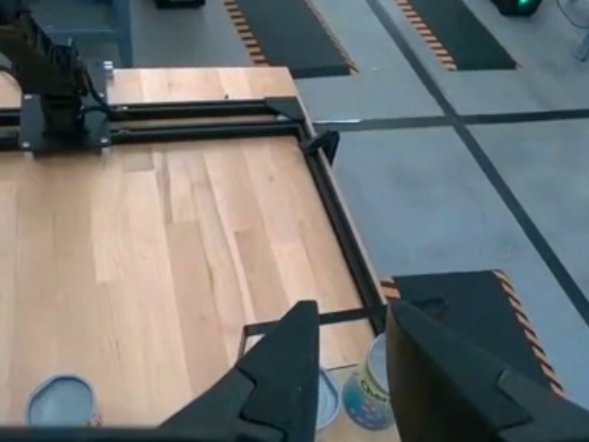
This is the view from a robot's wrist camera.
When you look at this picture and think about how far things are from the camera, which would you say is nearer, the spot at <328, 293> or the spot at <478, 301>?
the spot at <328, 293>
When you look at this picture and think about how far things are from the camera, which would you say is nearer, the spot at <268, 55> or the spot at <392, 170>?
the spot at <392, 170>
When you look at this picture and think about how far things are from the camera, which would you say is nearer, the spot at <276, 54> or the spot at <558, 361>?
the spot at <558, 361>
